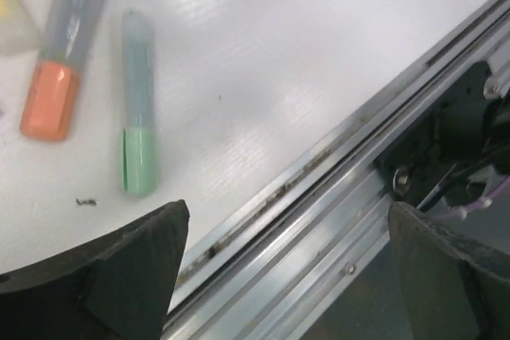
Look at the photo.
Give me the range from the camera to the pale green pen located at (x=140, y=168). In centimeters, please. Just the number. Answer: 24
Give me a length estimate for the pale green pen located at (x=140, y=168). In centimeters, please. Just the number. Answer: 12
